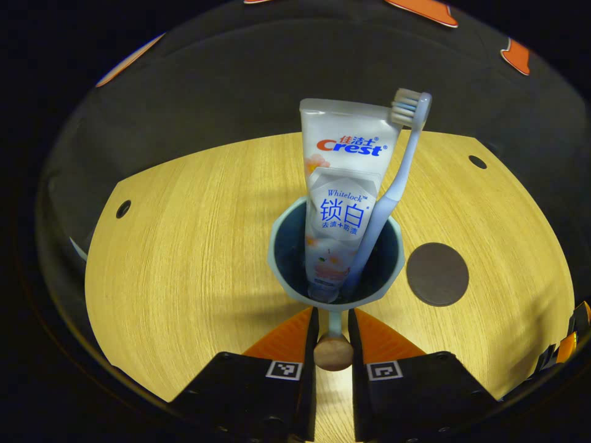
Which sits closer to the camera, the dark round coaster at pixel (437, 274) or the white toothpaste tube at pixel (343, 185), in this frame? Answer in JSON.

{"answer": "white toothpaste tube"}

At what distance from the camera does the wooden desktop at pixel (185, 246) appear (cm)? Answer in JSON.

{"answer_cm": 26.1}

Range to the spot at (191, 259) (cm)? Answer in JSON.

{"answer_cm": 24.7}

